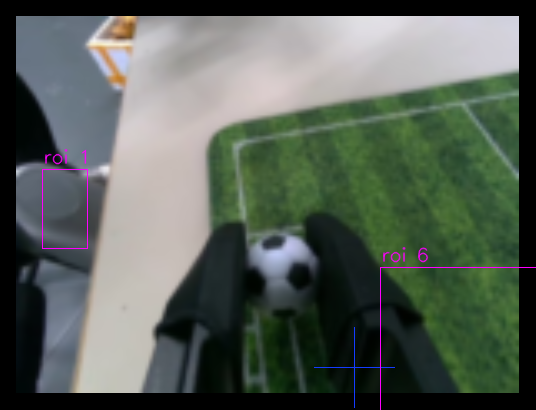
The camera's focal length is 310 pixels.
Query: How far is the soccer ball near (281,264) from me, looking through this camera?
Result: 7.8 cm
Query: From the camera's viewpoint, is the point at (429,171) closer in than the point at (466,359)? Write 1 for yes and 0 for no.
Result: 0
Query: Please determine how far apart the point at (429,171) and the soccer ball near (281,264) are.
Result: 8.9 cm
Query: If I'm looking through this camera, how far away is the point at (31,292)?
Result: 46.4 cm
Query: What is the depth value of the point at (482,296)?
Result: 10.1 cm
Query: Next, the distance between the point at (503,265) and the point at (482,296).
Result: 1.4 cm
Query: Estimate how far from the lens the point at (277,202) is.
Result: 13.3 cm
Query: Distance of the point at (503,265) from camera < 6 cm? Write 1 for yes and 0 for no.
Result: 0
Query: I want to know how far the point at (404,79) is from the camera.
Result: 16.6 cm
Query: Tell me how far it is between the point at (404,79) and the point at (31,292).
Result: 55.8 cm
